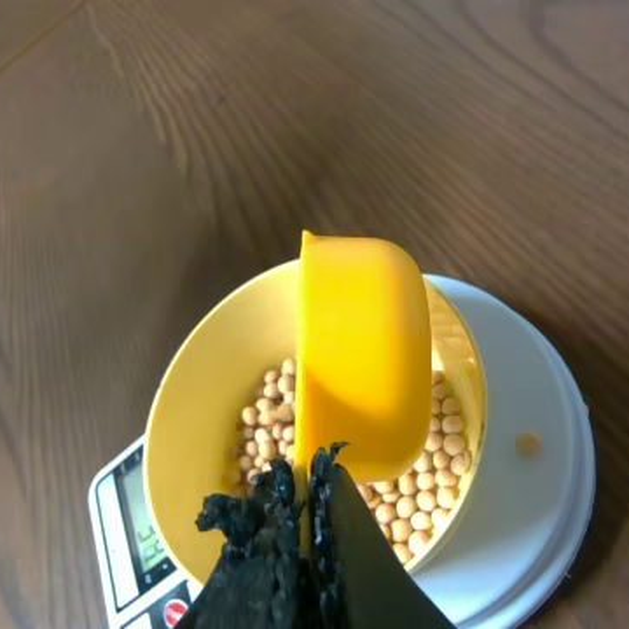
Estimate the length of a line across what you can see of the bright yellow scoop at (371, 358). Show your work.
Real size ≈ 3.0 cm
Edge pixels: (297, 356), (426, 360)
Size in the image = √((426 − 297)² + (360 − 356)²) = 129 px
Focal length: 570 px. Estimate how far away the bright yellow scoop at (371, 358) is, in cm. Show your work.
Distance = focal length × real size / size in the image = 570 × 3.0 / 129 = 13.3 cm
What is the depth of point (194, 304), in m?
0.35
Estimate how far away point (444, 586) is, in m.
0.18
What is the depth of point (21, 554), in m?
0.32
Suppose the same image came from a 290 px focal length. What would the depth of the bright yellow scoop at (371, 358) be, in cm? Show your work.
Distance = focal length × real size / size in the image = 290 × 3.0 / 129 = 6.7 cm
